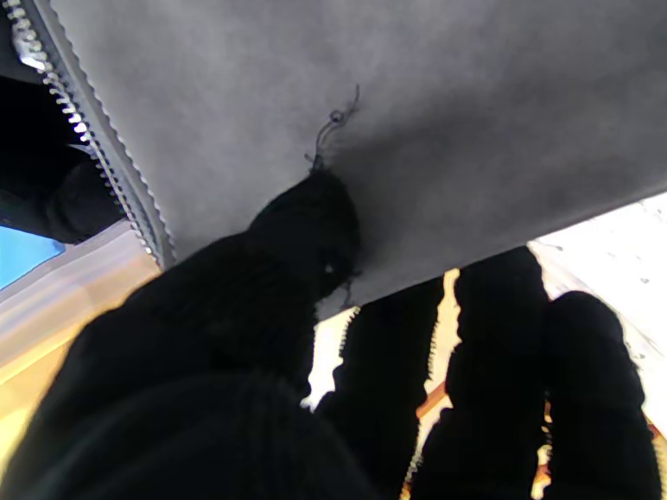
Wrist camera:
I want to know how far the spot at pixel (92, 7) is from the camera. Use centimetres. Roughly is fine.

12 cm

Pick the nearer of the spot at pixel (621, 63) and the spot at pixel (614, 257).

the spot at pixel (621, 63)

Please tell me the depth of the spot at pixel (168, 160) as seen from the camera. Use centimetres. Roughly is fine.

13 cm

